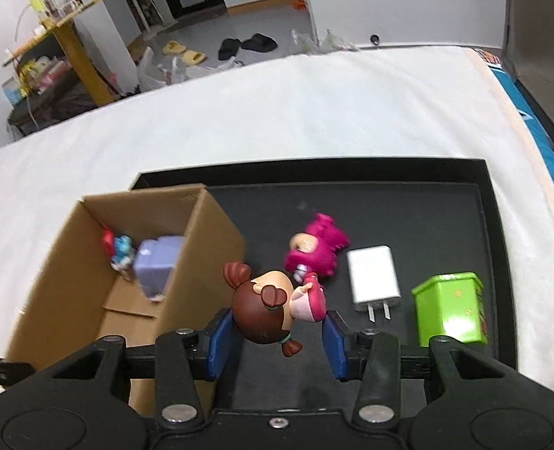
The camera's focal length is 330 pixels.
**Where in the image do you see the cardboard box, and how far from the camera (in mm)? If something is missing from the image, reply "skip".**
[66, 294], 262 millimeters

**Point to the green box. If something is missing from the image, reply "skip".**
[449, 308]

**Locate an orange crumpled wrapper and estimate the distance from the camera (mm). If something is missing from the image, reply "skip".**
skip

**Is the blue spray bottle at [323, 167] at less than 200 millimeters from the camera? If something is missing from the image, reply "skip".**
skip

